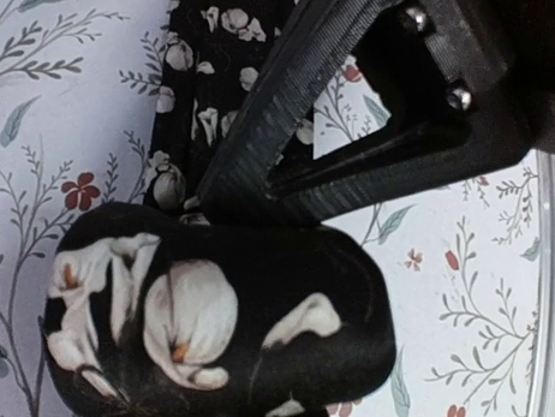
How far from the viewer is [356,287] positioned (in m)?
0.075

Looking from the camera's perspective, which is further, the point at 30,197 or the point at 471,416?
the point at 471,416

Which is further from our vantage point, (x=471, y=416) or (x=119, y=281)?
(x=471, y=416)

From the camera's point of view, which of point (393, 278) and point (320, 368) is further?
point (393, 278)

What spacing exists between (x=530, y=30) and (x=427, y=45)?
0.080ft

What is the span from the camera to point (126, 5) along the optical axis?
165mm

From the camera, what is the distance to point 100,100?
0.147 meters

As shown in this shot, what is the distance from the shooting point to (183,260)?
0.070 meters

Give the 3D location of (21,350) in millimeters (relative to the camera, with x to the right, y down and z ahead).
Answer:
(-83, 47, 110)

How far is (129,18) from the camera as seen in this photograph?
0.163m

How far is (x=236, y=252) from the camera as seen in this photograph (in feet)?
0.243

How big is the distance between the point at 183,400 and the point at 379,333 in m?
0.038

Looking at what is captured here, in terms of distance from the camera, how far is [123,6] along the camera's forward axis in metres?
0.164

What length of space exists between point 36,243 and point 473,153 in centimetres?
13.4

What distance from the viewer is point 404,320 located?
0.168m

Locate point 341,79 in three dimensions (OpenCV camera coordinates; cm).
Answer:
(3.3, -6.5, 19.9)

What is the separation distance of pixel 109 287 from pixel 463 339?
0.169m

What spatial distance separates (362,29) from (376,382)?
0.071 m

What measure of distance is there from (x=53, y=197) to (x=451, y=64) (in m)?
0.129

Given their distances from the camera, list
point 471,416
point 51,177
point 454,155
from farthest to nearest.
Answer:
1. point 471,416
2. point 51,177
3. point 454,155

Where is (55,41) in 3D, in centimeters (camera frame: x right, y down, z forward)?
(-9.5, -6.9, 14.6)

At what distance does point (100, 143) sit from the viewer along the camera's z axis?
5.59 inches

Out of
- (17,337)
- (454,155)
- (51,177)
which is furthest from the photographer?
(51,177)
